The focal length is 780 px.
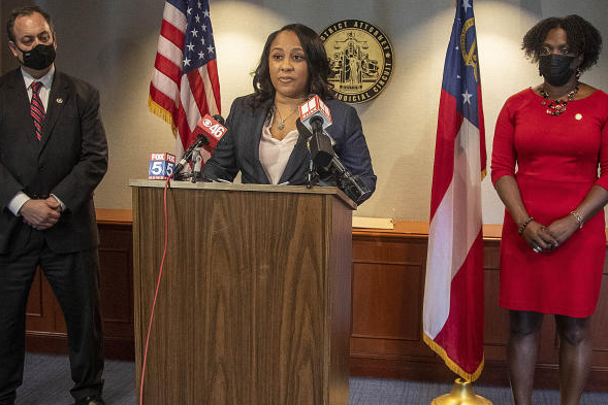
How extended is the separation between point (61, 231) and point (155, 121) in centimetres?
152

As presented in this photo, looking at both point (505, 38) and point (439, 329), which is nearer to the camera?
point (439, 329)

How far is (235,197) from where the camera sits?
6.62ft

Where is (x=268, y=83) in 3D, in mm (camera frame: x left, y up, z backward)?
(121, 407, -2690)

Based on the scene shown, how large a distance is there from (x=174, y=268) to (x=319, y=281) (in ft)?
1.26

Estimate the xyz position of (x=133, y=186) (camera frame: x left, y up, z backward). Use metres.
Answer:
(0.46, 0.04, -2.08)

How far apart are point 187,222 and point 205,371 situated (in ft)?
1.33

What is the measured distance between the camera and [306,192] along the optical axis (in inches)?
78.5

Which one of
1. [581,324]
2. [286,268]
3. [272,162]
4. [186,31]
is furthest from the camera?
[186,31]

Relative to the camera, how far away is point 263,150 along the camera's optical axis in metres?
2.61

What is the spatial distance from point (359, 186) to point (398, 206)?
2.50m

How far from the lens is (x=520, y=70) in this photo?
4563 mm

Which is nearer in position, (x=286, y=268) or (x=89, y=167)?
(x=286, y=268)

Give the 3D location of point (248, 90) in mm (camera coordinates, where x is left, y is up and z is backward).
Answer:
(337, 679, -4717)

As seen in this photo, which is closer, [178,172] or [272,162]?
[178,172]

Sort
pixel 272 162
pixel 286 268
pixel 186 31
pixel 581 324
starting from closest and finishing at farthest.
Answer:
pixel 286 268, pixel 272 162, pixel 581 324, pixel 186 31

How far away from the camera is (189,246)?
2055 mm

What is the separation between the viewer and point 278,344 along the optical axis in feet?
6.76

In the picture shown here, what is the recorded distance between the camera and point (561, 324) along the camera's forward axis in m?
3.26

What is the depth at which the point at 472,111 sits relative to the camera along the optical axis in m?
3.68

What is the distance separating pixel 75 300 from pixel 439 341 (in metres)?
1.70

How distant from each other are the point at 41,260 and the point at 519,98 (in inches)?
84.7

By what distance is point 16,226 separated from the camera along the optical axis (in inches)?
130
